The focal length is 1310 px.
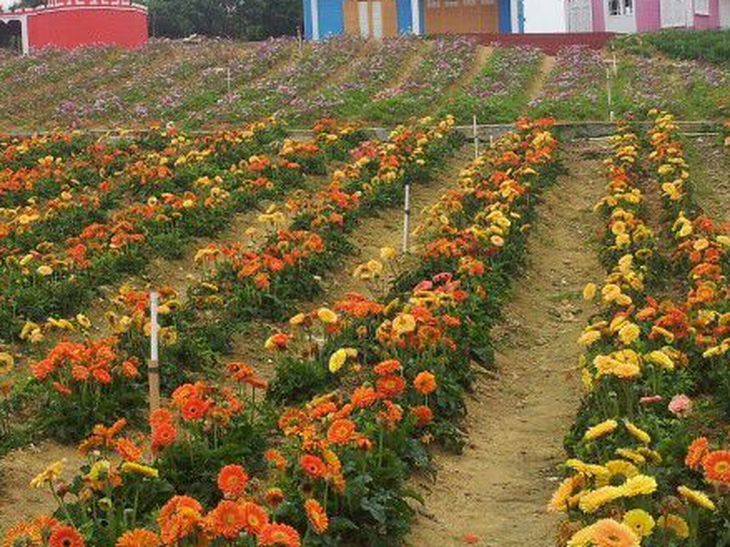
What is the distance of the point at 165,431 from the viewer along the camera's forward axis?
20.4 feet

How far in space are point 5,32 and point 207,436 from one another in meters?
43.6

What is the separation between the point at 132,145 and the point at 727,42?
1940 cm

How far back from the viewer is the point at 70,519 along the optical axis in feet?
19.1

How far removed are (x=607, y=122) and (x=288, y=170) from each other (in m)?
7.70

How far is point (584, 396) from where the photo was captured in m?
9.30

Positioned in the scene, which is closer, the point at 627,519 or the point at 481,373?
the point at 627,519

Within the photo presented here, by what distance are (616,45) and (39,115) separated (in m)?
16.0

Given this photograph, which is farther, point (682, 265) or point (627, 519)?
point (682, 265)

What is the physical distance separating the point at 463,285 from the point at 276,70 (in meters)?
22.0

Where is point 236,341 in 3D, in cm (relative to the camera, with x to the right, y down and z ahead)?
(-102, 54, 1045)

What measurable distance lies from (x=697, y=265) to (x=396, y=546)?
17.7 ft

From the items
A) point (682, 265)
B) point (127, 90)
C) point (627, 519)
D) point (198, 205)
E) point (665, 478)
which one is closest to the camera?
point (627, 519)

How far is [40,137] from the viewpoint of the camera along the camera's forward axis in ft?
71.5

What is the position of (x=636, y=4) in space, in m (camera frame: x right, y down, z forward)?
(9.68, -9.67, 47.15)

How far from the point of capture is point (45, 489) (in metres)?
7.41

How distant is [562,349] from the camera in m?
11.2

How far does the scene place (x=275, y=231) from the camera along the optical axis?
13386 mm

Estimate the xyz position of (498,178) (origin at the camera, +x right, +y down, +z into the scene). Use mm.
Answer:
(1536, -1112, 15370)

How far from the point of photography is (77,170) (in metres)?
18.0

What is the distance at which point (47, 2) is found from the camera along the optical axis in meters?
45.8

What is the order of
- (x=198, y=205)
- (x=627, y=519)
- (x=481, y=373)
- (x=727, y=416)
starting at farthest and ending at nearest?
1. (x=198, y=205)
2. (x=481, y=373)
3. (x=727, y=416)
4. (x=627, y=519)
